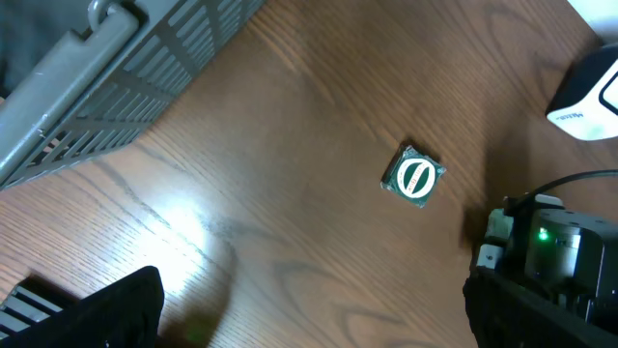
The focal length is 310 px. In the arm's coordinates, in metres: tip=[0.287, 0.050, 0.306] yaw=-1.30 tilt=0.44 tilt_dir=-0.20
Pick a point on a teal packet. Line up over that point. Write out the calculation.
Teal packet: at (412, 174)
Going straight down, the gripper lands at: (259, 184)
Error right in the picture ≈ 0.198 m
Error up in the picture ≈ 0.014 m
Picture right, in the arm's axes = (cos(yaw), sin(yaw)) = (cos(-1.30), sin(-1.30)) = (0.267, -0.964)
Picture up, in the arm's axes = (-sin(yaw), cos(yaw)) = (0.964, 0.267)
Move = error right × picture right + error up × picture up = 0.198 × (0.267, -0.964) + 0.014 × (0.964, 0.267) = (0.066, -0.187) m
Goal = tip + move = (0.287, 0.050) + (0.066, -0.187) = (0.353, -0.137) m
Distance to move = √(0.066² + (-0.187)²) = 0.198 m
Lined up to begin with (within 0.02 m)? 0.198 ≥ 0.02, so no
